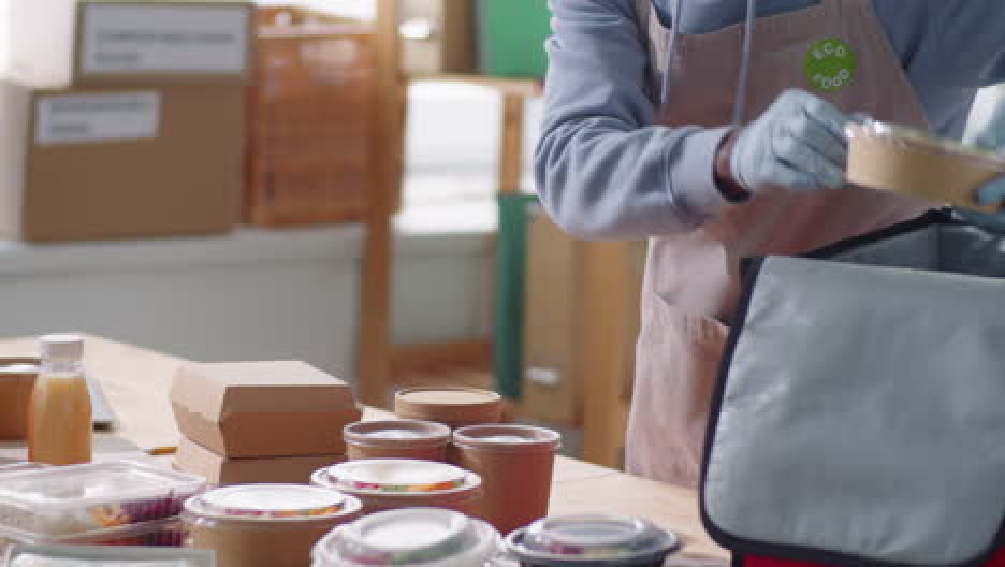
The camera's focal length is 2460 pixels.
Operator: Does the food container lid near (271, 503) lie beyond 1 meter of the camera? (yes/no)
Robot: yes
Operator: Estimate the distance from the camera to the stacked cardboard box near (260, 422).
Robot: around 2.44 meters
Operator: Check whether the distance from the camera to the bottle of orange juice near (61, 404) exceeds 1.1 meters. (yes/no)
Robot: yes
